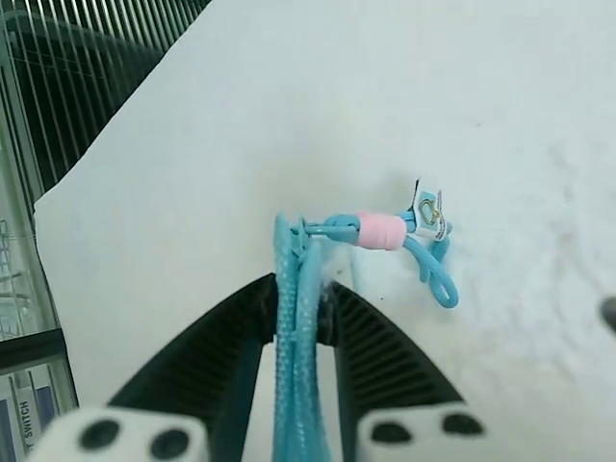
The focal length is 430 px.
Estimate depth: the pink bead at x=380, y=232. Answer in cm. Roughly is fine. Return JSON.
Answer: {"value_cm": 16}
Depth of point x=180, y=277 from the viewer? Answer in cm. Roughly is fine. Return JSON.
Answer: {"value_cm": 43}
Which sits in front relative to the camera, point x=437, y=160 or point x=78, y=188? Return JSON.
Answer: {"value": "point x=437, y=160"}
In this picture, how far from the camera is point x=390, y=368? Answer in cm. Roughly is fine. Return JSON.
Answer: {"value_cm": 10}
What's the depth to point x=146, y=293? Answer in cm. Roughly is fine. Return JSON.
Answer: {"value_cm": 47}
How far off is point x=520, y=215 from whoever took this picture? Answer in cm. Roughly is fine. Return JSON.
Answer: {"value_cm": 24}
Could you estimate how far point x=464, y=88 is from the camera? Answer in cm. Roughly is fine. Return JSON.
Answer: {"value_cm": 26}
